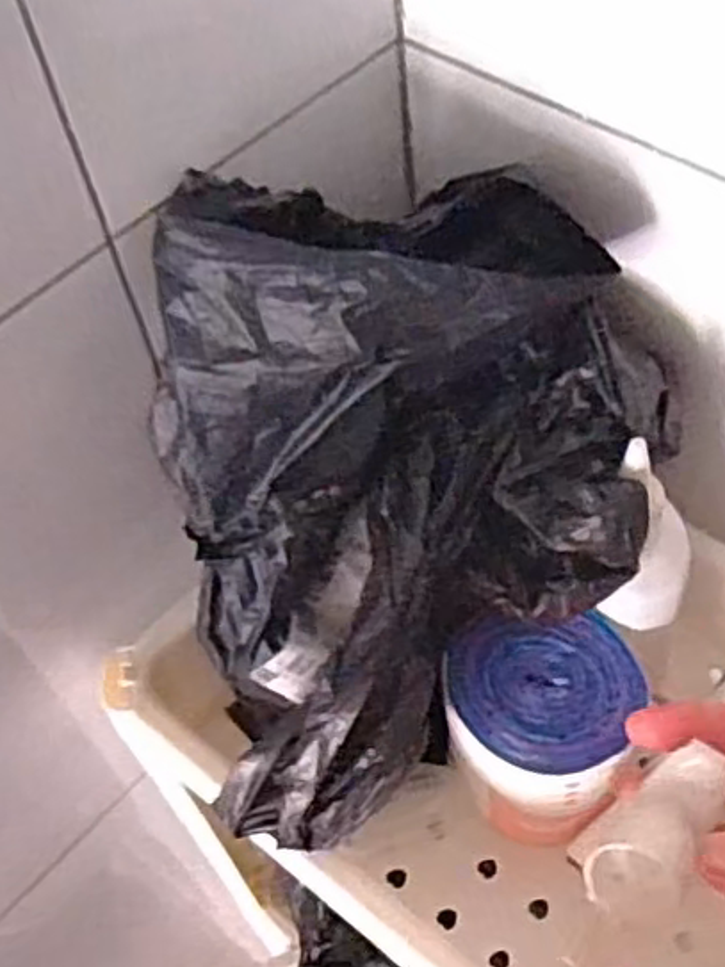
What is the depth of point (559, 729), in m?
0.432
